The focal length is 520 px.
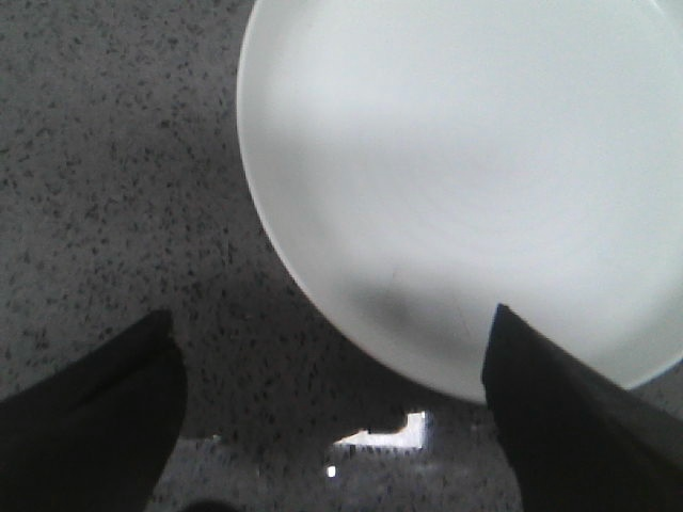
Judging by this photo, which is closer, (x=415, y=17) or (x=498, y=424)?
(x=498, y=424)

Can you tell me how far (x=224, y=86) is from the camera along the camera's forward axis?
0.188m

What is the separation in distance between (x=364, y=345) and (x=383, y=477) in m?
0.049

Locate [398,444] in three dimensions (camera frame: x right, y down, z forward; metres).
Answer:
(0.019, 0.070, 0.174)

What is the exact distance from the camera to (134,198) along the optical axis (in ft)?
0.590

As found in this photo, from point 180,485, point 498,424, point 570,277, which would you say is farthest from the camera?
point 570,277

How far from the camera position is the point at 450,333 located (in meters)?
0.177

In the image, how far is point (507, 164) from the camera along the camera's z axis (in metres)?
0.191

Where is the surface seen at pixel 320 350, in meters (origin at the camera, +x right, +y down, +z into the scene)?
(-0.007, 0.040, 0.177)

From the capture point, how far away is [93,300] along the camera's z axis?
0.174 m

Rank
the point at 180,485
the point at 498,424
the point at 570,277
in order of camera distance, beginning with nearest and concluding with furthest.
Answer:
the point at 498,424 → the point at 180,485 → the point at 570,277

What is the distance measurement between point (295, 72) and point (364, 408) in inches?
4.65

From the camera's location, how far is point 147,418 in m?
0.089

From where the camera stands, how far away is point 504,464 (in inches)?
6.91

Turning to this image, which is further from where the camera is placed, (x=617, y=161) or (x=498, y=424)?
(x=617, y=161)

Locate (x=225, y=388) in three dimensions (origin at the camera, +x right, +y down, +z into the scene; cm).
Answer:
(-3.8, 5.1, 17.3)

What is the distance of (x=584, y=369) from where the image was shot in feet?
0.286

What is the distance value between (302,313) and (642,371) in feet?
0.378

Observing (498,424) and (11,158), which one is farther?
(11,158)

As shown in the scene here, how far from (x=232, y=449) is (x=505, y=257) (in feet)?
0.370

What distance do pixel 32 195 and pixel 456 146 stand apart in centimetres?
14.7

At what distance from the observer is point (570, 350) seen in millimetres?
184

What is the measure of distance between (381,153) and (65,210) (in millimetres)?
110
